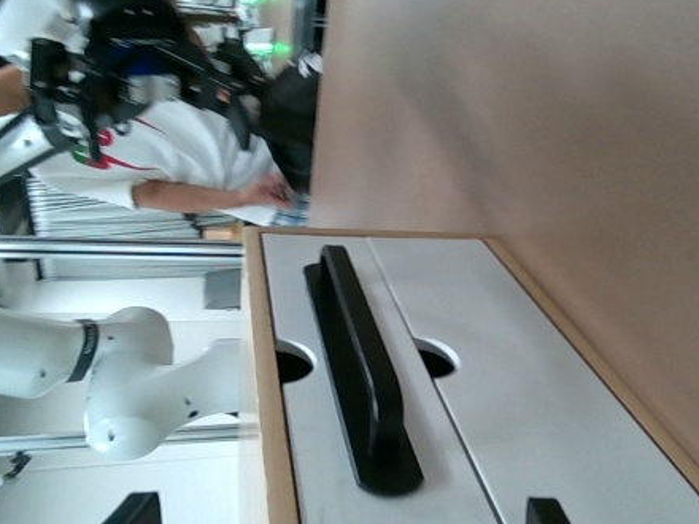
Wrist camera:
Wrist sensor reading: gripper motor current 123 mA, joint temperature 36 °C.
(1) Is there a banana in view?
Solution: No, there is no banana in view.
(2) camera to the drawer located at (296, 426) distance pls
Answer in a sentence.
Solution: The drawer located at (296, 426) sits about 11.0 in away.
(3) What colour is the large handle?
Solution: Black
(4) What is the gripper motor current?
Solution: 123 mA
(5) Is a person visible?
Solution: Yes, part of a person is visible in the background.
